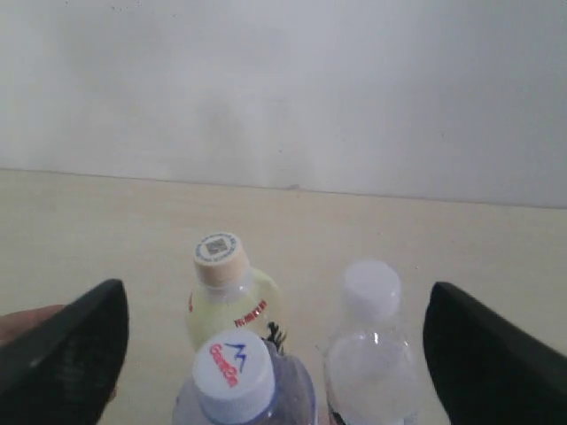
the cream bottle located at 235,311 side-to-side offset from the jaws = 2.6 centimetres to the left
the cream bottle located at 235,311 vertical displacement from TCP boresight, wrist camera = 8.4 centimetres down
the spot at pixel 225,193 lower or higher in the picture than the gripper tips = Higher
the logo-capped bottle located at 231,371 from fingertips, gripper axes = 1.9 centimetres to the left, 5.4 centimetres down and 3.7 centimetres forward
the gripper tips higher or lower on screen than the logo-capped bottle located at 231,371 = Higher
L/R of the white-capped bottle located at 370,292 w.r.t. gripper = Right
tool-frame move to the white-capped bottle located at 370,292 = 4.8 centimetres to the right, 5.7 centimetres down and 9.6 centimetres forward
